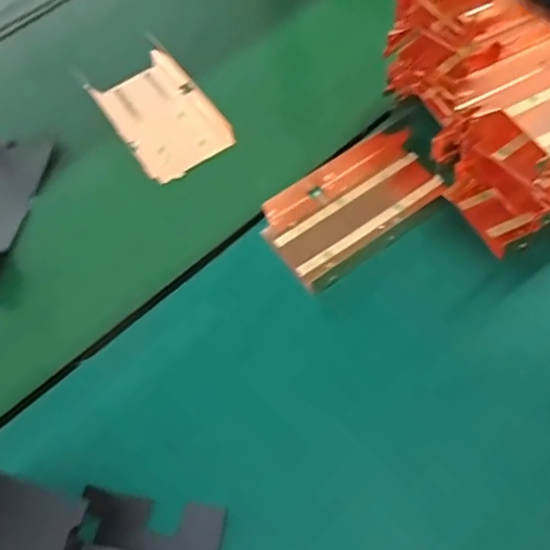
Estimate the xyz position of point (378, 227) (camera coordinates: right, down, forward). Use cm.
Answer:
(8.4, -3.9, 45.3)

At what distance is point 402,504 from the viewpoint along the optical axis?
1.316 ft

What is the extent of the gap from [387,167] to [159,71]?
0.263 m

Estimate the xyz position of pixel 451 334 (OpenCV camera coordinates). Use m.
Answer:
(0.136, 0.046, 0.432)

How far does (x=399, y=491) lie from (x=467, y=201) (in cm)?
22.9

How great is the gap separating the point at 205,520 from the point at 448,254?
25.9 centimetres

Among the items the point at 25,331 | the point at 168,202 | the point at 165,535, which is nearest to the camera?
the point at 165,535

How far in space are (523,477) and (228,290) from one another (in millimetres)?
305

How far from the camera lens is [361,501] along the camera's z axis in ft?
1.315

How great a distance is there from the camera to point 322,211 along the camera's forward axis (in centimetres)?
47.2

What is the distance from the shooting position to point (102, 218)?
0.689m

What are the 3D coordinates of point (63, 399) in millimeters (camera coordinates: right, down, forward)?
(-170, 100, 463)

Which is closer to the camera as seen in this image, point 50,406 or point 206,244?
point 50,406

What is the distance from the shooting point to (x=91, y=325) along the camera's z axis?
666 millimetres

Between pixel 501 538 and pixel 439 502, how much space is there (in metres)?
0.045

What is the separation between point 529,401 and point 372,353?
119 mm

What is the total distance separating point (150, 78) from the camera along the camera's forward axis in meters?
0.577

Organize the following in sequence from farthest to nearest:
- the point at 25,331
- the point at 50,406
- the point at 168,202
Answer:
the point at 168,202 → the point at 25,331 → the point at 50,406

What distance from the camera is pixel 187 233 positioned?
0.751m

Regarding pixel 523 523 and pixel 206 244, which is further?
pixel 206 244

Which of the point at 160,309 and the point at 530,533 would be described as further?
the point at 160,309

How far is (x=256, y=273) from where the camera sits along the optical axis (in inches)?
22.34

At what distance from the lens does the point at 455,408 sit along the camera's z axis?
0.422 meters
